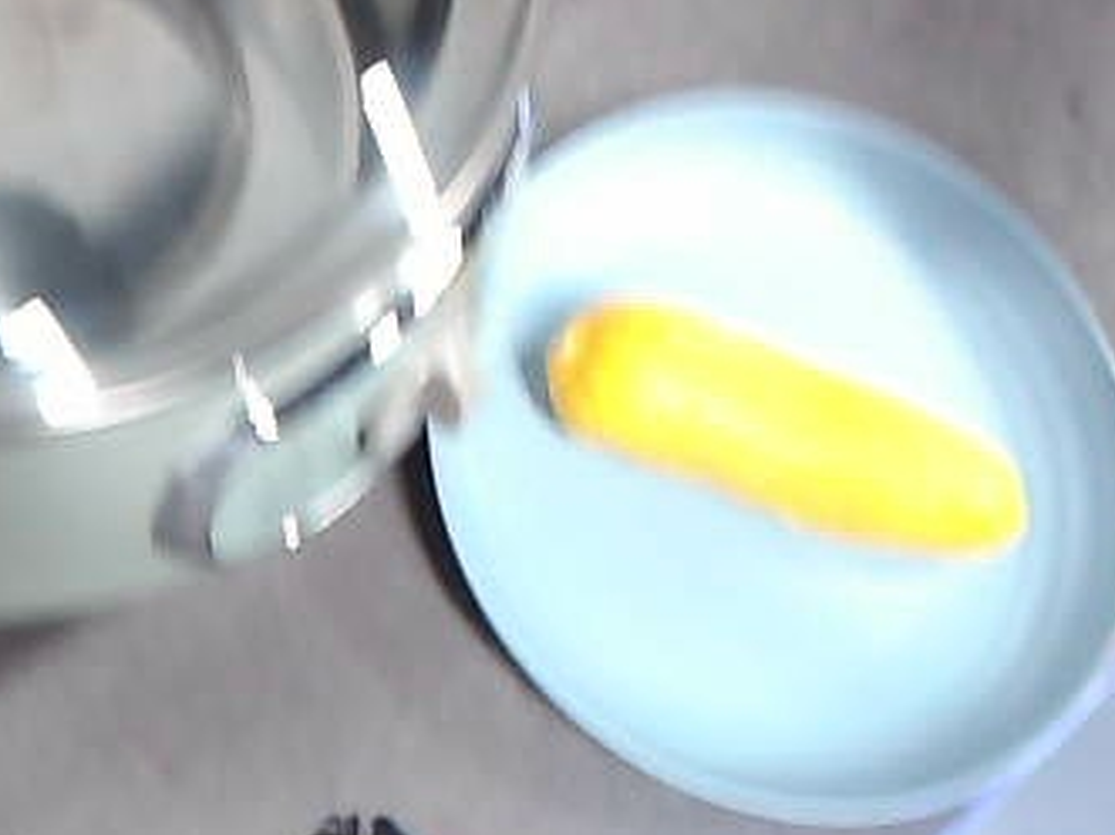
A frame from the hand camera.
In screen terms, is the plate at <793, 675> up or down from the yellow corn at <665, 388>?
down

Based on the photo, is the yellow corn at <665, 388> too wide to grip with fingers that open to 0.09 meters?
no

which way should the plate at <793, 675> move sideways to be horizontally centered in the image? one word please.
left

